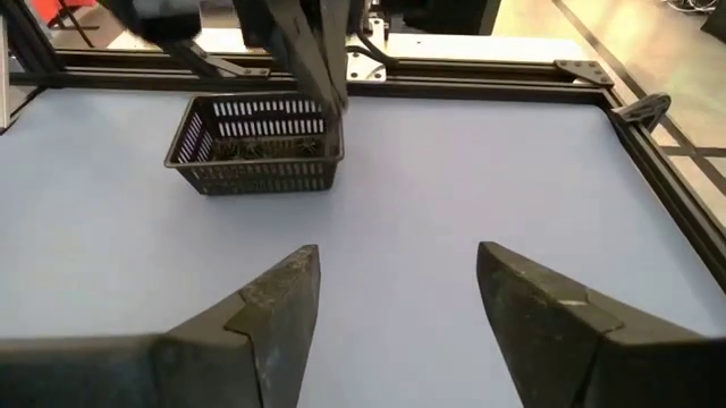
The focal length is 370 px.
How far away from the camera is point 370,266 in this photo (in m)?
0.309

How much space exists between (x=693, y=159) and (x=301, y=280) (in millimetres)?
2298

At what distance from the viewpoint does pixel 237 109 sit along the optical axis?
390mm

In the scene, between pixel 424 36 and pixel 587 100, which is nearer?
pixel 587 100

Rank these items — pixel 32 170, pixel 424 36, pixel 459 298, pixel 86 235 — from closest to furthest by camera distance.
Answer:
pixel 459 298 < pixel 86 235 < pixel 32 170 < pixel 424 36

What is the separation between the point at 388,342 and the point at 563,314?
8.50 inches

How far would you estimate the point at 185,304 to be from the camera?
28.4cm

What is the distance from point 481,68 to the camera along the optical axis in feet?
1.644

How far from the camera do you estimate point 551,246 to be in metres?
0.326

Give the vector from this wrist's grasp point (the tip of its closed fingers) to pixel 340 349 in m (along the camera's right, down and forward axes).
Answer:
(-0.026, 0.087, 0.155)

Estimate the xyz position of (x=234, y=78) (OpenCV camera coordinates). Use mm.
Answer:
(-161, -158, 463)

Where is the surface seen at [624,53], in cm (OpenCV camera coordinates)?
(174.7, -99.7, 242.2)

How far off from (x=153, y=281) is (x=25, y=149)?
0.850 feet

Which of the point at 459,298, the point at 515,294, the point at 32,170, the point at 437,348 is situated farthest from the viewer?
the point at 32,170

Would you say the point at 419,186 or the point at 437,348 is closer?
the point at 437,348

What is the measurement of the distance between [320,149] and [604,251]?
0.290m

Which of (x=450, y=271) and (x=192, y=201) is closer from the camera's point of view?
(x=450, y=271)

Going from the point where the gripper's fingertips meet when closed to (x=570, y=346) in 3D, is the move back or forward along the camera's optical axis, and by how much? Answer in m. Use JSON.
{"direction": "back", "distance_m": 0.043}

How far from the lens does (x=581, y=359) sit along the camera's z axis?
6.3 centimetres

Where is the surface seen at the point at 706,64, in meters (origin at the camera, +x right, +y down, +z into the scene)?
(2.203, -0.893, 2.336)

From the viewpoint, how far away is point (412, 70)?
1.640 ft

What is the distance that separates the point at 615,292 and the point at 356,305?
0.210 metres

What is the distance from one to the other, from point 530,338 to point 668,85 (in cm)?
284.9

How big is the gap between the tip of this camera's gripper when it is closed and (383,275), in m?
0.199

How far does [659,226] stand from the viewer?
13.48 inches

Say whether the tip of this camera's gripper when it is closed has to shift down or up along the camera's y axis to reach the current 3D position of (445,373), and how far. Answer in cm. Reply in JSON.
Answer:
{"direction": "down", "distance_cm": 9.9}

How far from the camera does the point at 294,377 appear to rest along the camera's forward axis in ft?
0.269
